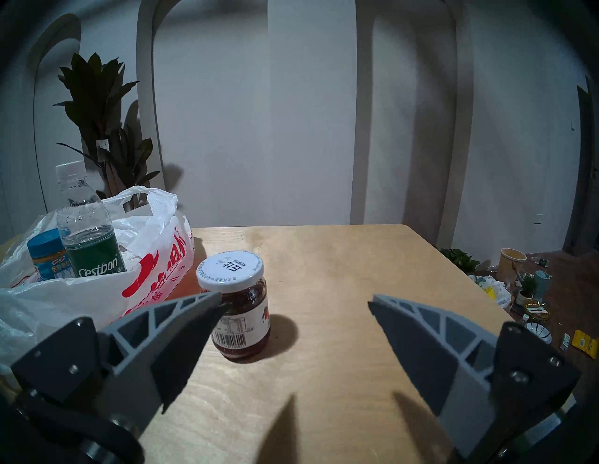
depth check: point <219, 217> vs the jar at <238, 299>, which is farther
[1] point <219, 217>
[2] the jar at <238, 299>
[1] point <219, 217>
Guess how far point <488, 255> is from the lens.
[1] 63.9 in
[2] 115.9 in
[1] 63.9 in
depth of point <97, 143>
[1] 42.8 in
[2] 79.5 in
[1] 42.8 in
Let me know the depth of point <461, 183>.
[1] 90.1 in
[2] 57.3 in
[3] 141.6 in
[2] 57.3 in
From the viewpoint of this shot, is point <302, 75> under 90 in away?
[1] Yes
[2] No
[1] Yes
Estimate depth: point <77, 167>.
[1] 7.8 in
[2] 5.0 in
[3] 3.2 in
[1] 7.8 in
does point <251, 393> exceed 10 in in distance from the camera
[1] No
[2] Yes
[1] No
